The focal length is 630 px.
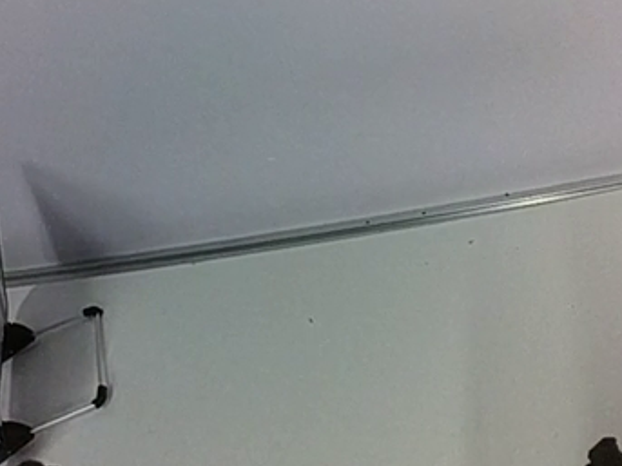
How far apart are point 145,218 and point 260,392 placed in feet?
0.965

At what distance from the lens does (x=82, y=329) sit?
71.9cm

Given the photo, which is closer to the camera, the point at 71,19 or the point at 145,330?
the point at 71,19

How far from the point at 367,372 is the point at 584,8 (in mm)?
360

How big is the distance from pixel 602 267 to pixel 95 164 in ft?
1.801

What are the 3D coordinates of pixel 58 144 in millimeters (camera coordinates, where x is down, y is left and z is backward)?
(-99, 292, -678)

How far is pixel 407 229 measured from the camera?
632 millimetres

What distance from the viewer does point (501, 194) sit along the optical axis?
62.1 cm

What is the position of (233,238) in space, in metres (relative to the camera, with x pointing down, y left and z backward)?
(0.007, 0.093, -0.742)

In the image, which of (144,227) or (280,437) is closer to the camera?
(280,437)

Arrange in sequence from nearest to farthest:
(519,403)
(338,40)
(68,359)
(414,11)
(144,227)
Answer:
(519,403)
(414,11)
(338,40)
(68,359)
(144,227)

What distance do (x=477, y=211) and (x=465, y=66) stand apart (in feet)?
0.518

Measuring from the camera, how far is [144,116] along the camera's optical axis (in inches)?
24.66

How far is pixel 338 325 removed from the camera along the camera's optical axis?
1.908 ft

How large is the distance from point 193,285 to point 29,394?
240 mm

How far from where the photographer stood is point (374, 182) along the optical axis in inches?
25.27

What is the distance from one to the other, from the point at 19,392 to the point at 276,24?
1.709ft

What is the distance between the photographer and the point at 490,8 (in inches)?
18.65

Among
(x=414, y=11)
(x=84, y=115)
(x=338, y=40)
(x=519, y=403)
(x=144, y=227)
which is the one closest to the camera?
(x=519, y=403)

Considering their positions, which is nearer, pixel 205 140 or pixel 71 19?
pixel 71 19

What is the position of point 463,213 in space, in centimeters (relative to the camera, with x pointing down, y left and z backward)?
(-1.9, -15.5, -62.2)

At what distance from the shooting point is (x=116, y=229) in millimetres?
779

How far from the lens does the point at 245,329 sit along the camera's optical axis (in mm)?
621
